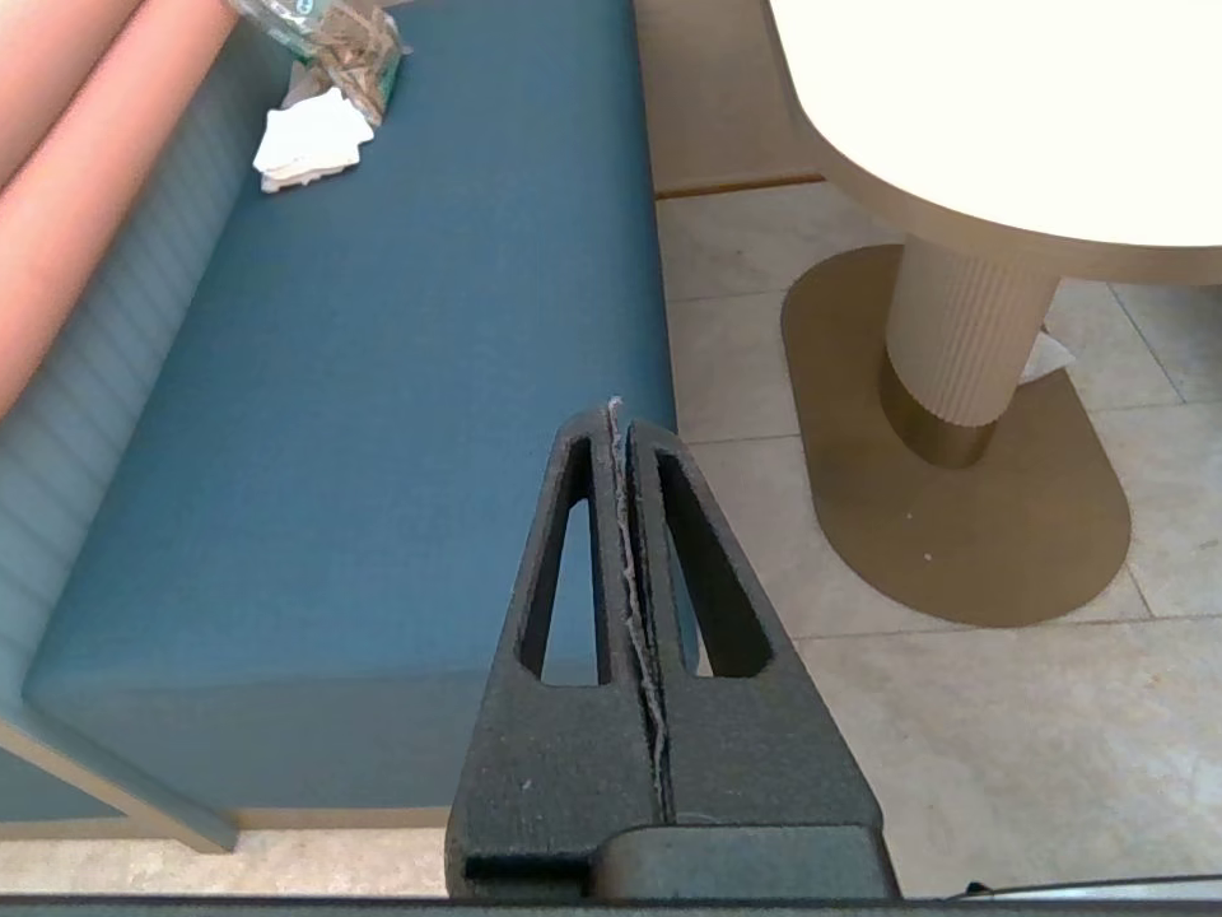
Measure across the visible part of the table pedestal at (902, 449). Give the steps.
Physical size ~ 44.6 cm
Edges: (809, 478), (1076, 396)
Size in pixels = sqrt((1076 - 809)**2 + (478 - 396)**2) = 279 px
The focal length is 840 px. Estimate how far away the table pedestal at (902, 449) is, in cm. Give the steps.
Depth = focal length * physical size / size in pixels = 840 * 44.6 / 279 = 134.3 cm
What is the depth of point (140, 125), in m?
0.81
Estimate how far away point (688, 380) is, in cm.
147.7
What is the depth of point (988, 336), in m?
1.06
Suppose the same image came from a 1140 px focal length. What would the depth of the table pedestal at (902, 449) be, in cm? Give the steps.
Depth = focal length * physical size / size in pixels = 1140 * 44.6 / 279 = 182.2 cm
